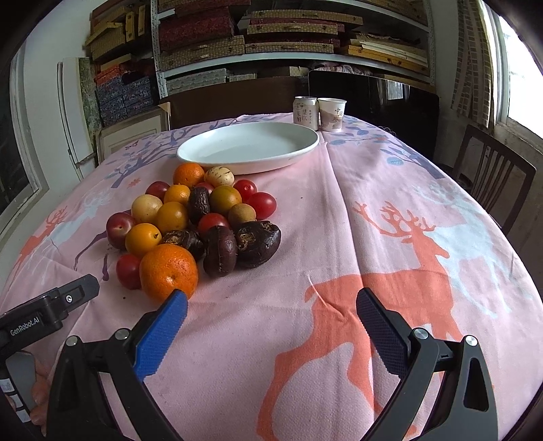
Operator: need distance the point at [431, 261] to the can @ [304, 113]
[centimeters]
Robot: ~43.0 centimeters.
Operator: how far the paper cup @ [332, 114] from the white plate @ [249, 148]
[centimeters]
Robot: ~22.9 centimeters.
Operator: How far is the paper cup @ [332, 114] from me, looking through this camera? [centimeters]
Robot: ~43.6 centimeters.
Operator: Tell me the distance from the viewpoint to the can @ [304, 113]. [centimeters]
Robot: ~44.3 centimeters.
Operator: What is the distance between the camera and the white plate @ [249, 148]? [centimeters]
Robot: ~38.8 centimeters.
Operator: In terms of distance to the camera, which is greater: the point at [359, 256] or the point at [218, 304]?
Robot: The point at [359, 256].
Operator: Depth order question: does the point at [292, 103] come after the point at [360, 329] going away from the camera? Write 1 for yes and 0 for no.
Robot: 1
